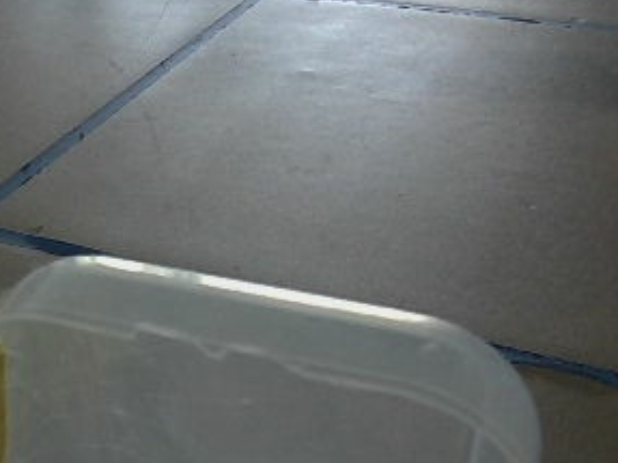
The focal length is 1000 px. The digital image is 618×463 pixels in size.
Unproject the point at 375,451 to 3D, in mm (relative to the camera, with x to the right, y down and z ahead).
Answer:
(12, 40, 181)

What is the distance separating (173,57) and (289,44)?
0.266ft

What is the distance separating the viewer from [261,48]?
27.14 inches

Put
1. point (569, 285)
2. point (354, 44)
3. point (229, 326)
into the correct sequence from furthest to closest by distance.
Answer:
point (354, 44) > point (569, 285) > point (229, 326)

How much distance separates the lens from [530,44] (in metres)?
0.707

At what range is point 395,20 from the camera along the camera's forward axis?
2.446 ft

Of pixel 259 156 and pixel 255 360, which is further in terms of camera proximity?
pixel 259 156

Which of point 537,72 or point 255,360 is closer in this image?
point 255,360

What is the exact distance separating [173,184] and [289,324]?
355 millimetres

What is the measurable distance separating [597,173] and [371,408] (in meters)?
0.393

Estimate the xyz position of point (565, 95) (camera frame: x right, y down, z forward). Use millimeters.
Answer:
(150, -80, 631)

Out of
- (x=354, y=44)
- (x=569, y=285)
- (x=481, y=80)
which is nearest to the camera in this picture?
(x=569, y=285)

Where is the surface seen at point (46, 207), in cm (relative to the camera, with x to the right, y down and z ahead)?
(-12.8, -1.2, 48.1)

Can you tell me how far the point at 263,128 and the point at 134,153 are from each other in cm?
7.8

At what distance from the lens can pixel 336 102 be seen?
0.611m

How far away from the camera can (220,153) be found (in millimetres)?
543

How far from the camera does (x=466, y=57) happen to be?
26.90 inches

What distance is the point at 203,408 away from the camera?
0.179 metres

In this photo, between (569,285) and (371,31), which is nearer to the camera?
(569,285)

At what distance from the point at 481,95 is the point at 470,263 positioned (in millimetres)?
198

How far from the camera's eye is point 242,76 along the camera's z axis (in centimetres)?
64.1

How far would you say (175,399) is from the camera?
0.178 meters

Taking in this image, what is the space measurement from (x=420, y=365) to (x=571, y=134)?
0.442 metres
